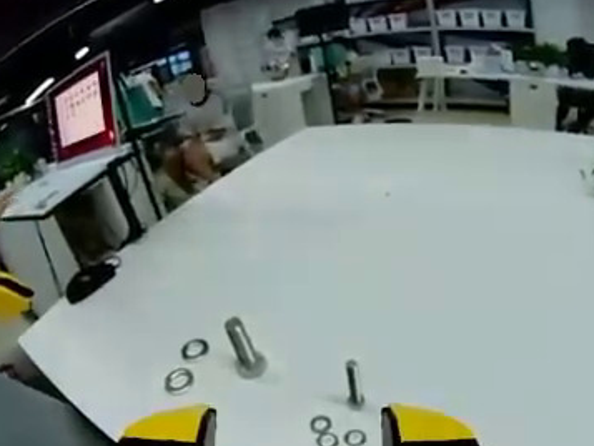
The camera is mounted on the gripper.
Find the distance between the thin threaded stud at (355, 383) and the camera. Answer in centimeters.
27.0 cm
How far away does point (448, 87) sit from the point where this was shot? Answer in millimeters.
4479 mm
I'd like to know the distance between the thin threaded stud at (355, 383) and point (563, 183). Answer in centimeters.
64.3 cm
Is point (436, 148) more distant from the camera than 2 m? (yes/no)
No
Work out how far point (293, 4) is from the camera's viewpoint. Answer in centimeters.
496.5 cm
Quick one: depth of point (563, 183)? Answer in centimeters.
58.5 cm
